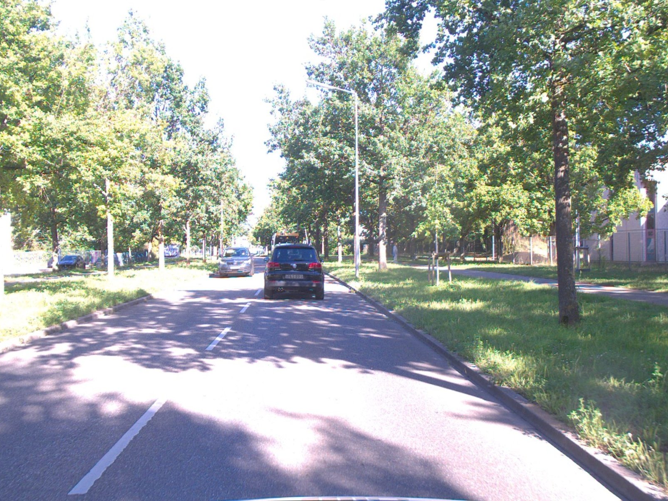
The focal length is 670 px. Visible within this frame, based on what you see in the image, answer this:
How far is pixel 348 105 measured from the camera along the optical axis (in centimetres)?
3324

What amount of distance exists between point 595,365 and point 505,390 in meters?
1.36

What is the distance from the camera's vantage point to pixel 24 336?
39.0 ft

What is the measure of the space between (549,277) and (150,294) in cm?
1575

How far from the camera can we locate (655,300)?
1642 centimetres

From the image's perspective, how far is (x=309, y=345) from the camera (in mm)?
10895

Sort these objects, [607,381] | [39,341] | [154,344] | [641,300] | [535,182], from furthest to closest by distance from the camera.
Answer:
[535,182] > [641,300] > [39,341] > [154,344] > [607,381]

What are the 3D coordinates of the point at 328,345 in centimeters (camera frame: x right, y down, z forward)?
(-8, 145, 1090)

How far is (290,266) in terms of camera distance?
19481 mm

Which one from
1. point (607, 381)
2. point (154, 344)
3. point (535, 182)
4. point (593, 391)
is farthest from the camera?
point (535, 182)

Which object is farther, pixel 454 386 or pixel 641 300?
pixel 641 300

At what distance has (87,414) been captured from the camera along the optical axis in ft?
20.8

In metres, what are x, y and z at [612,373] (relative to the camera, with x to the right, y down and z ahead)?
(3.04, 1.28, 7.43)

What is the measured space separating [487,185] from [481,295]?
2945 cm

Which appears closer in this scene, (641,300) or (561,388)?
(561,388)

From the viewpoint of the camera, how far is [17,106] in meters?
16.2

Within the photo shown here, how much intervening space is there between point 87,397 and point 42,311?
358 inches

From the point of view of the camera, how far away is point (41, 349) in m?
11.1

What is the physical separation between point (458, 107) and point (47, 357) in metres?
10.7

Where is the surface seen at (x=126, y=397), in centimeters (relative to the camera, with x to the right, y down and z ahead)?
(-215, 145, 696)

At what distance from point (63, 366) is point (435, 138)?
27258 millimetres

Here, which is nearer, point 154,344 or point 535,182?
point 154,344

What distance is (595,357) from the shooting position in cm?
852
